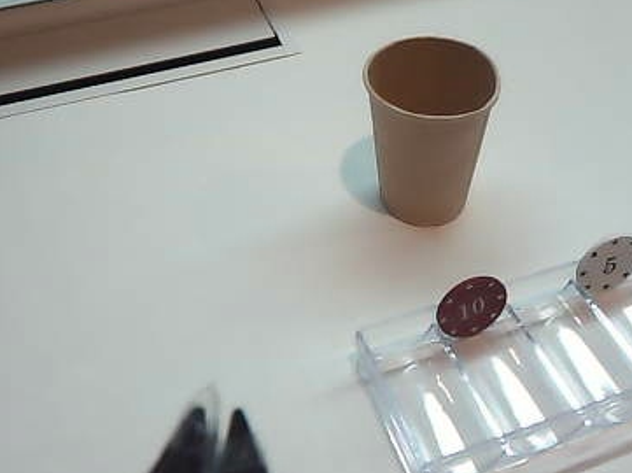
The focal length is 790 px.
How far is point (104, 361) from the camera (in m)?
0.410
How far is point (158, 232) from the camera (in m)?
0.477
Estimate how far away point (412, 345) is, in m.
0.407
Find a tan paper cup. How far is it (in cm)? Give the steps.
Position in the image: (429, 84)
Edges: (431, 37), (431, 225)
Size in the image = 225 - 37 = 188 px
Physical size ≈ 10.9 cm
Depth = focal length × physical size / size in the image = 790 × 10.9 / 188 = 45.8 cm
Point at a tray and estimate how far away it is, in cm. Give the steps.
Position in the image: (569, 367)
Edges: (555, 266), (611, 432)
Size in the image = √((611 - 555)² + (432 - 266)²) = 175 px
Physical size ≈ 9.4 cm
Depth = focal length × physical size / size in the image = 790 × 9.4 / 175 = 42.4 cm
